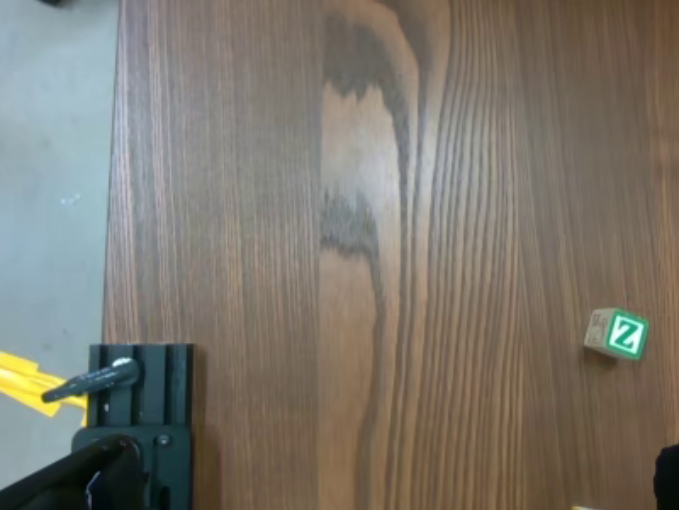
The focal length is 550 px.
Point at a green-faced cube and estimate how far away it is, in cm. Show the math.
Position in the image: (617, 334)
Edges: (610, 353), (624, 311)
Size in the image = √((624 - 610)² + (353 - 311)²) = 44 px
Actual size ≈ 3.2 cm
Distance from the camera = focal length × actual size / size in the image = 550 × 3.2 / 44 = 40.0 cm
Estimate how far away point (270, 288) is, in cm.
38.9
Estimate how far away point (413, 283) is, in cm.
40.8
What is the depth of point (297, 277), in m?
0.393
